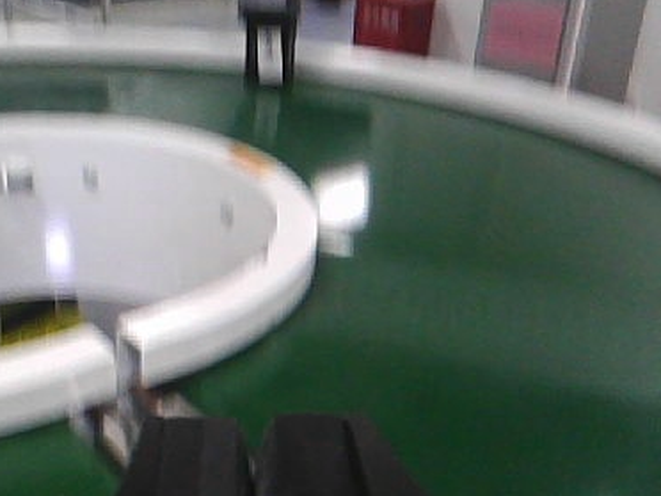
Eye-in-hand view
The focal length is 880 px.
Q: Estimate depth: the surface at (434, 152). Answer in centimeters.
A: Roughly 115.5 cm.
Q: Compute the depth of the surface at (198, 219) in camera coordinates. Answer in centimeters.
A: I'd estimate 100.9 cm.
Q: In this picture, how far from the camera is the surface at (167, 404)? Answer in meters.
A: Somewhere near 0.610 m.
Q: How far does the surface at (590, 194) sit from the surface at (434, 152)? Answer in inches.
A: Roughly 8.1 in in a straight line.
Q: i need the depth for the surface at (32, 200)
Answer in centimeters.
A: About 104.5 cm from the camera.
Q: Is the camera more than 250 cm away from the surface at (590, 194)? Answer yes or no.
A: No
